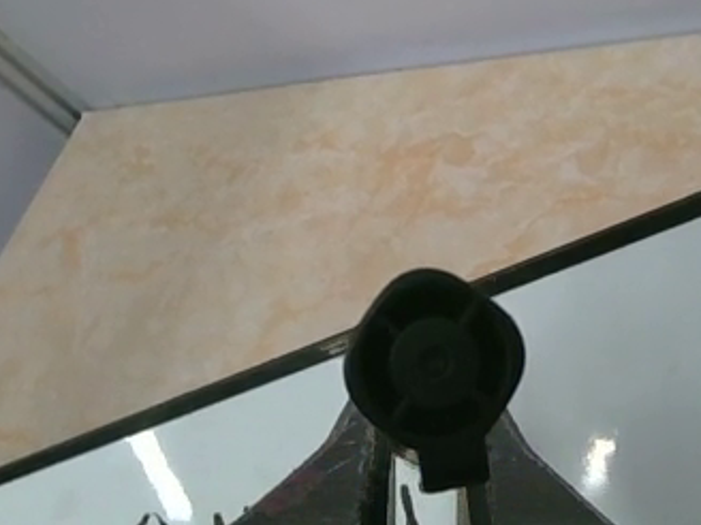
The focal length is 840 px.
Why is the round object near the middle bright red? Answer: It isn't red; it's black.
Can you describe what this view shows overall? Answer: A dark, rounded object sits in front of the camera, with dark gripper parts below it. Behind it are a glossy whitish surface with a dark edge and a beige, marble-patterned surface. Plain pale grey surfaces border the top and left.
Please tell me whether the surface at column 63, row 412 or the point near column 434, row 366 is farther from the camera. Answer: The surface at column 63, row 412.
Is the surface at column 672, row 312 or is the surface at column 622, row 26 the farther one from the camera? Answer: The surface at column 622, row 26.
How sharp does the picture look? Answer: It's rather soft and low in detail, especially on the dark object.
